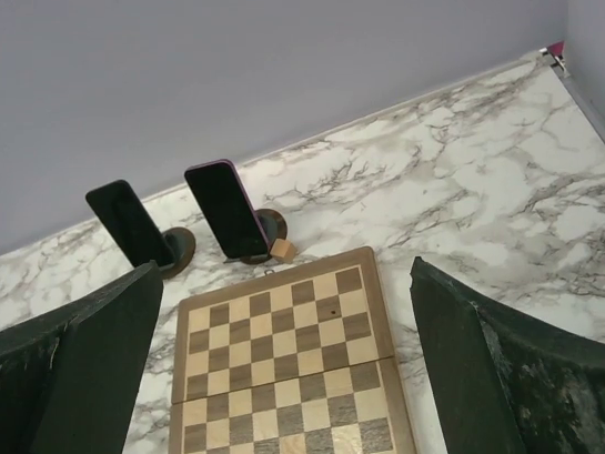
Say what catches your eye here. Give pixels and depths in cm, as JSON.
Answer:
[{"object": "chessboard", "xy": [290, 379], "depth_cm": 51.1}]

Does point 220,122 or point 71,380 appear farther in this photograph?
point 220,122

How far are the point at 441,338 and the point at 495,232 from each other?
457mm

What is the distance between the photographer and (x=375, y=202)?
61.7 centimetres

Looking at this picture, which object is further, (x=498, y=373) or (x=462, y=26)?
(x=462, y=26)

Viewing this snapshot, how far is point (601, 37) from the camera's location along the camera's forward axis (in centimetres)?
53.2

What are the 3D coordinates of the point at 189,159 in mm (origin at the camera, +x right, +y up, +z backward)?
(-198, 118, -758)

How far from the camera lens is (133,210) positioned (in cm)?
60.9

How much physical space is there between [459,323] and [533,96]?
0.614 m

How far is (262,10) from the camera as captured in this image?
551 mm

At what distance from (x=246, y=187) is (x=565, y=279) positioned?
476 millimetres

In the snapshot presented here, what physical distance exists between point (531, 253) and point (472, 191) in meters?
0.110

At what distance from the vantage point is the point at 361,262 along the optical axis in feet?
1.803

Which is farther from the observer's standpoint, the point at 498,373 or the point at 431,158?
the point at 431,158

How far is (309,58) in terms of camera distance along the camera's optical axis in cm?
61.7

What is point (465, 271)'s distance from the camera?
0.518 m

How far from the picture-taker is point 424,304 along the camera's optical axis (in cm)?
13.2

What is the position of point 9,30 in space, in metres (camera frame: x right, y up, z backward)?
(-0.372, 0.249, -0.539)
